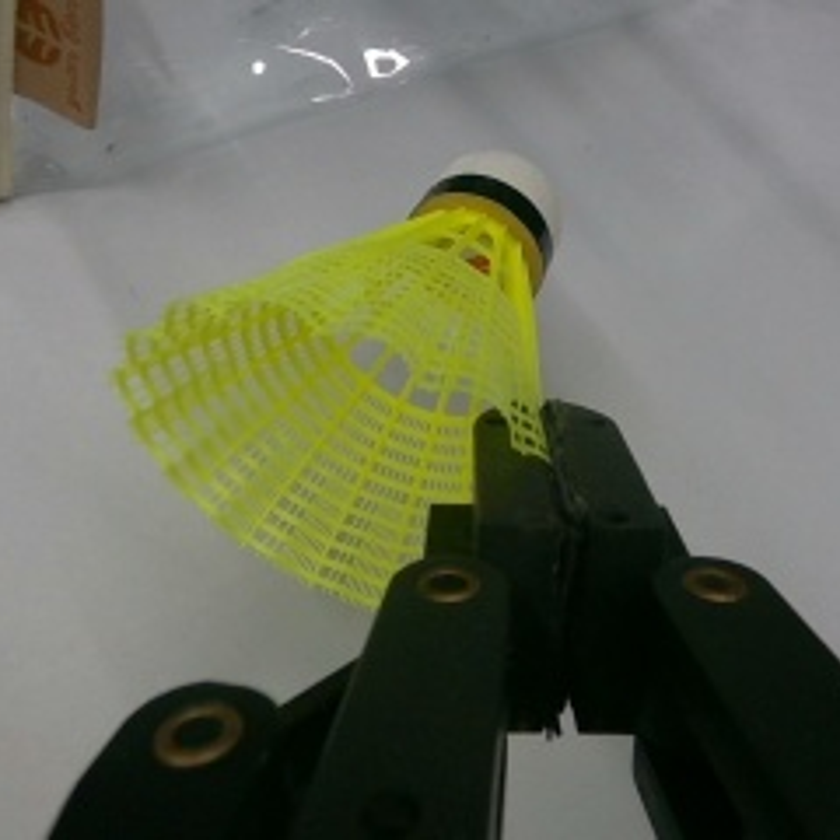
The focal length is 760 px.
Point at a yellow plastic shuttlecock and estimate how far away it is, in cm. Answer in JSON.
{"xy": [309, 379], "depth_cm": 10.5}
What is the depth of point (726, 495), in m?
0.17
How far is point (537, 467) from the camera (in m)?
0.09
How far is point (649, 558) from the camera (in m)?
0.08
